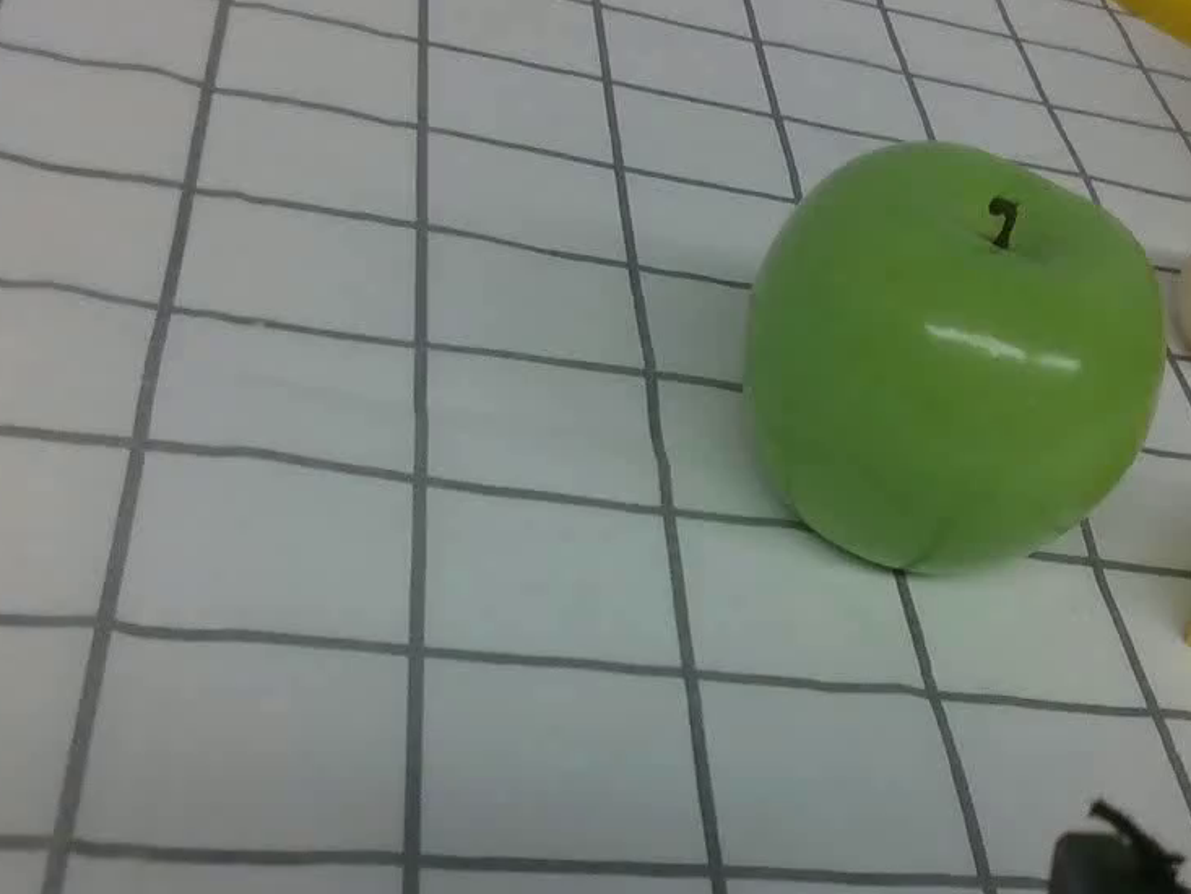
Query: If the image centre were the origin and the x-axis pointed right, would the green apple's x value be negative or positive?
Result: positive
Query: Would the test x < width / 2 evaluate to true for the green apple?
Result: no
